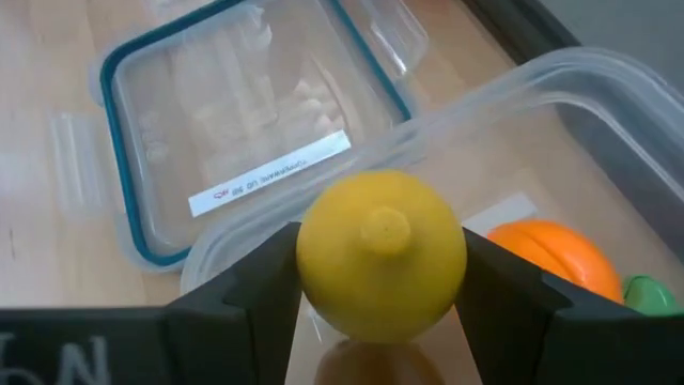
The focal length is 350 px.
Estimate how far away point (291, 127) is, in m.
0.200
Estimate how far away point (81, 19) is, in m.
0.270
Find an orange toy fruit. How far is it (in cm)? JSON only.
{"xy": [538, 240], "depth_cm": 12.0}
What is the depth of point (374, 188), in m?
0.087
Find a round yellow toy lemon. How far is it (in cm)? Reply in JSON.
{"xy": [381, 242], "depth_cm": 7.5}
